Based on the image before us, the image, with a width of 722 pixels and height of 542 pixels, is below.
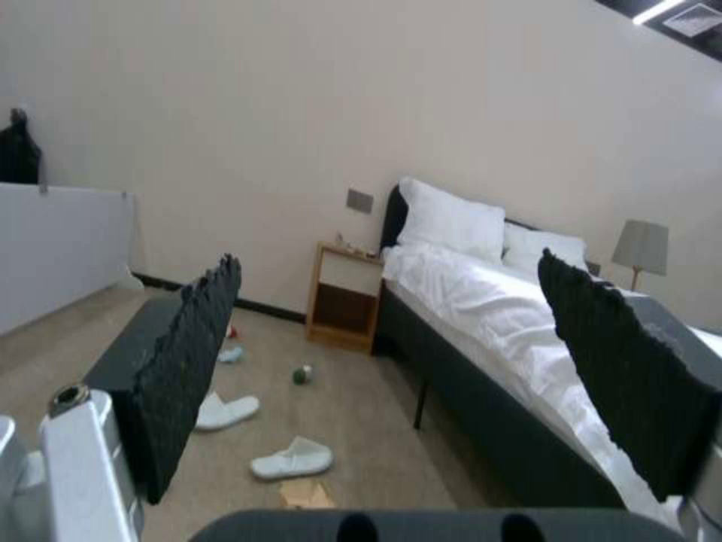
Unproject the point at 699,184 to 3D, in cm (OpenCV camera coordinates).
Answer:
(274.3, -52.7, 295.3)

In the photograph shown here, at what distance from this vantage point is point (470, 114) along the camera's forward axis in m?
2.540

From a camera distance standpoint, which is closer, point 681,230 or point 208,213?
point 208,213

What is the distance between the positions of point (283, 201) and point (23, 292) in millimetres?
1345

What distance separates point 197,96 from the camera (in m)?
2.226

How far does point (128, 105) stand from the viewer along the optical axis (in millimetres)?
2158

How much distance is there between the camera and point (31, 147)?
2057 millimetres

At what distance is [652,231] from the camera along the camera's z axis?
275.7 cm

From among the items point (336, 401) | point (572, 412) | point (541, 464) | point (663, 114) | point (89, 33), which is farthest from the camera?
point (663, 114)

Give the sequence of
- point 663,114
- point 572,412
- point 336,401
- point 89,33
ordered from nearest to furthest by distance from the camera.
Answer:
point 572,412 < point 336,401 < point 89,33 < point 663,114

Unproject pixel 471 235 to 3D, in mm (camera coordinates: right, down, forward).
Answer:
(704, -171, 2344)

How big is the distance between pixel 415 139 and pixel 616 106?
156.1 cm

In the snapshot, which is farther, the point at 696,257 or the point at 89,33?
the point at 696,257

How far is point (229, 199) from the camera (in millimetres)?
2327

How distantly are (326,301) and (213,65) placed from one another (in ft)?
4.197

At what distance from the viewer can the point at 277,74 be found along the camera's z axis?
7.541 feet

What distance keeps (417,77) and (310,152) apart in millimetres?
803

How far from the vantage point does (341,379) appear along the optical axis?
1824mm

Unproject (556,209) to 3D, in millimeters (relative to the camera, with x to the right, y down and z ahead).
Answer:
(1479, -348, 2766)

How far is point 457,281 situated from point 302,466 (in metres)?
0.724

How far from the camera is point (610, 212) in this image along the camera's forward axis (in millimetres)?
2855

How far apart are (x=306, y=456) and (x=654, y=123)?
3.207 meters

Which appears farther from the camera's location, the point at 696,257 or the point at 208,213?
the point at 696,257
